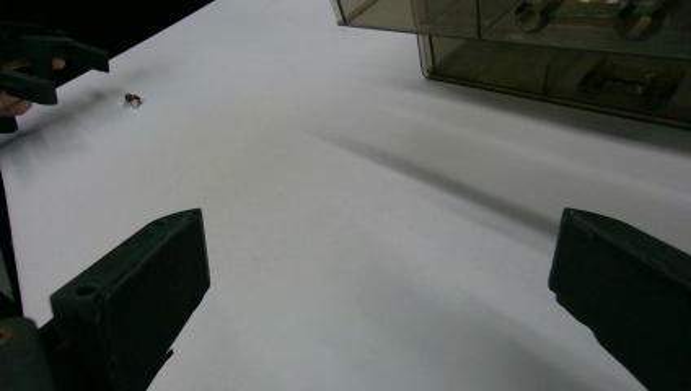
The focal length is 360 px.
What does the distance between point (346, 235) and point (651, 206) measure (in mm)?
128

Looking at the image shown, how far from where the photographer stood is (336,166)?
0.213 m

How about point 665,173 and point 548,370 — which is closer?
point 548,370

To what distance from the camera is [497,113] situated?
20.6 centimetres

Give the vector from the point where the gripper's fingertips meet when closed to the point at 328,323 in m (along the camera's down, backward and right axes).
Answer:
(0.046, -0.033, -0.016)

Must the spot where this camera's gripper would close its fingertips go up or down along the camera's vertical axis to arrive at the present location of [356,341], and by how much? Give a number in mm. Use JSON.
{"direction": "down", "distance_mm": 50}

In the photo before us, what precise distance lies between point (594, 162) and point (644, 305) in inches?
4.77

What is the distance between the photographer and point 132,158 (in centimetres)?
29.8

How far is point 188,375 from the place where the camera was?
0.485 ft

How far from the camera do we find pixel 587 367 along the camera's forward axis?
111 mm

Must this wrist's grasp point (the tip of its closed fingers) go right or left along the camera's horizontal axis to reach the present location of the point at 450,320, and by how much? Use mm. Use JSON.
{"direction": "right", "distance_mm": 31}

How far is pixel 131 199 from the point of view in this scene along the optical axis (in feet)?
0.836

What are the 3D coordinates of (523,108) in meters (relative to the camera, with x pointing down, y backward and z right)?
(-0.050, -0.203, 0.103)

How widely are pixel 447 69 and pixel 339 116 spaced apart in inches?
3.12

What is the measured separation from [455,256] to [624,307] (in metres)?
0.083

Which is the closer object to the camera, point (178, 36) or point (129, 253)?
point (129, 253)

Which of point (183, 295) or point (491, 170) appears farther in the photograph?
point (491, 170)

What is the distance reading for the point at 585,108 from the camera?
188 millimetres

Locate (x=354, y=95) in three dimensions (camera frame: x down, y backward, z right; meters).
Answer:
(-0.075, -0.265, 0.007)

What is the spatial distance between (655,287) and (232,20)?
56.7cm

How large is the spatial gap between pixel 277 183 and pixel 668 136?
19.9 centimetres

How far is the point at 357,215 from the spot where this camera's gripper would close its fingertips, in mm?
70

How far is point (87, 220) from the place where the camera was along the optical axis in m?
0.253

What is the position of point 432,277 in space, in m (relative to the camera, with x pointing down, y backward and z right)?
(0.034, -0.147, 0.036)

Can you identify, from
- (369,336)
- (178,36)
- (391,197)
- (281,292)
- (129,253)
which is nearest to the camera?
(129,253)

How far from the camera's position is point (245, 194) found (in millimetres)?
220

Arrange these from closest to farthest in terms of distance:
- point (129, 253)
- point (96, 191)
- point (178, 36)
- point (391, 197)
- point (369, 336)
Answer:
point (129, 253), point (369, 336), point (391, 197), point (96, 191), point (178, 36)
